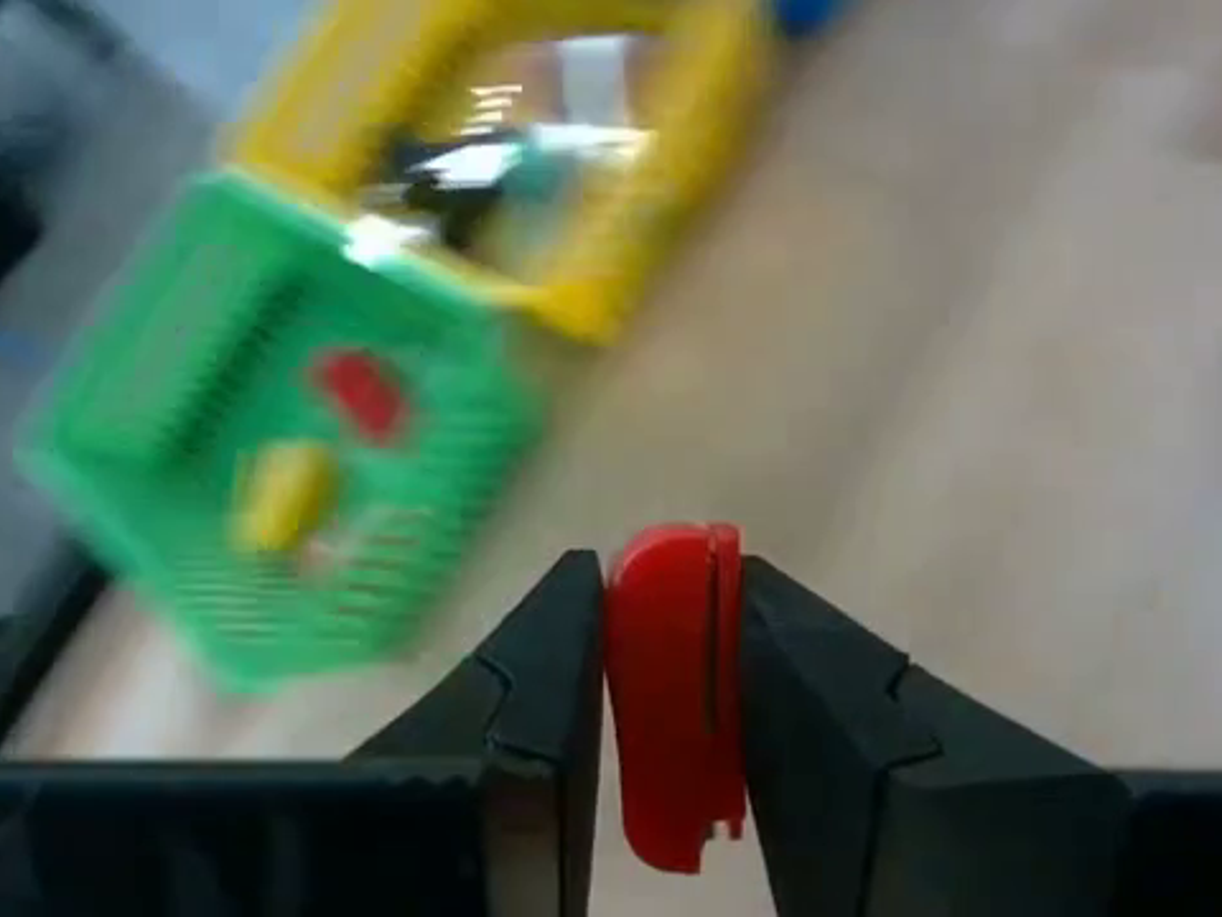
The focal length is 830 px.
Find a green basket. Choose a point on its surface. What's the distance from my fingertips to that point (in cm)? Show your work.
Where the fingertips would meet: at (665, 610), depth ≈ 11.0 cm
Green basket: at (245, 294), depth ≈ 30.0 cm
Ahead = object depth - fingertip depth = 30.0 - 11.0 = 19.0 cm
Right of the fingertips ≈ -13.6 cm
Down from the fingertips ≈ -8.2 cm
Total distance = sqrt(ahead^2 + right^2 + down^2) = sqrt(19.0^2 + (-13.6)^2 + (-8.2)^2) = 24.8 cm
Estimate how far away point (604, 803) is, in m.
0.207
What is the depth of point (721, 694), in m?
0.095
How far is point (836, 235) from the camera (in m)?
0.233
